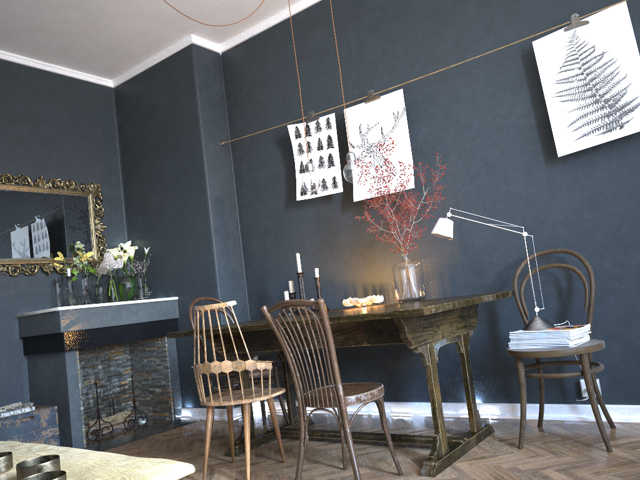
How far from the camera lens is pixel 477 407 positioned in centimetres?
329

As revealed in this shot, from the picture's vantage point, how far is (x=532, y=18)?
313 centimetres

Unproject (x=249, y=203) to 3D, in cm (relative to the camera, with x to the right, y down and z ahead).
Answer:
(-56, -36, 445)

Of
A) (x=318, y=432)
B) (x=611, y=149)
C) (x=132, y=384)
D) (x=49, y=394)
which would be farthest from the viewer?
(x=132, y=384)

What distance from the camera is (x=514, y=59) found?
10.5 feet

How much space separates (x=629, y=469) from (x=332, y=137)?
102 inches

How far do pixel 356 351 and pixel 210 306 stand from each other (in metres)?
1.46

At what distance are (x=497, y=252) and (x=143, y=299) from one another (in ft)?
9.15

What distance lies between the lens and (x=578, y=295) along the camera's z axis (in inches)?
117

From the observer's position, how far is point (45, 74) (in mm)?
4563

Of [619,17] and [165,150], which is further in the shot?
[165,150]

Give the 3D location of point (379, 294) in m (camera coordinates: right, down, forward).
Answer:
(0.40, 0.31, 3.73)

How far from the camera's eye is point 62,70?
15.3 feet

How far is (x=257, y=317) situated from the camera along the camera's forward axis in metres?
4.40

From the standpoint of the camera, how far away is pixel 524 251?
3.15 meters

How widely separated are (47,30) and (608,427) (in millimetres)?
4433

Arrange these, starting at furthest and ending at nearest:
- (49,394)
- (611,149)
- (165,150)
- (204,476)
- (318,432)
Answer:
(165,150), (49,394), (318,432), (611,149), (204,476)

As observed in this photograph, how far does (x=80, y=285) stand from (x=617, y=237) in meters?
3.70

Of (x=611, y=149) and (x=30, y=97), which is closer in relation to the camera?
(x=611, y=149)

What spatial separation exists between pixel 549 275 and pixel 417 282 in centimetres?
72

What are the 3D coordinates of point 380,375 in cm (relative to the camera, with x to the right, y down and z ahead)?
(41, 85, 372)

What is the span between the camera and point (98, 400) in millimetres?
4443

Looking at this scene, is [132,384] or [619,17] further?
[132,384]
